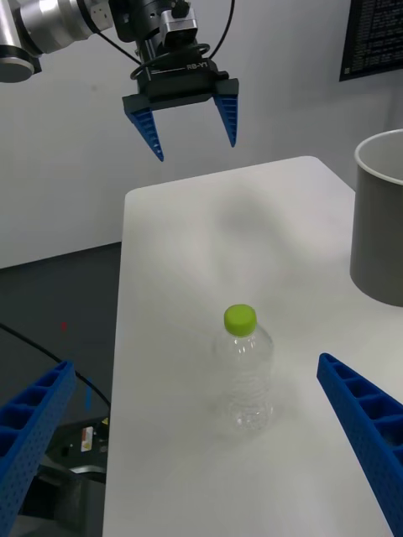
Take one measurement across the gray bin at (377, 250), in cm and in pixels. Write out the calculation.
Real size ≈ 26.6 cm
Opposite edges: (376, 135), (376, 299)
Size in pixels = 299 - 135 = 164 px
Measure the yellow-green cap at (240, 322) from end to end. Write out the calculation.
Real size ≈ 3.1 cm
Opposite edges: (240, 304), (240, 336)
Size in pixels = 336 - 304 = 32 px
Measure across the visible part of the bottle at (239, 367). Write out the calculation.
Real size ≈ 5.2 cm
Opposite edges: (222, 367), (271, 367)
Size in pixels = 271 - 222 = 49 px
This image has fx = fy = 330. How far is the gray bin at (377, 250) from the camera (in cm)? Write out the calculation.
Distance = focal length × real size / size in pixels = 330 × 26.6 / 164 = 53.5 cm
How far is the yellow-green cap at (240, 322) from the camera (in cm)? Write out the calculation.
Distance = focal length × real size / size in pixels = 330 × 3.1 / 32 = 32.0 cm
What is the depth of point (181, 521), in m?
0.360
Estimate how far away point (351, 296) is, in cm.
57.8
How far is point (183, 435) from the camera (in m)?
0.433
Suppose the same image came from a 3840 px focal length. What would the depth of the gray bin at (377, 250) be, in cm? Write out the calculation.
Distance = focal length × real size / size in pixels = 3840 × 26.6 / 164 = 622.8 cm
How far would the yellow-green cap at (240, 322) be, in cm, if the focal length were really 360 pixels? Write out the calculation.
Distance = focal length × real size / size in pixels = 360 × 3.1 / 32 = 34.9 cm
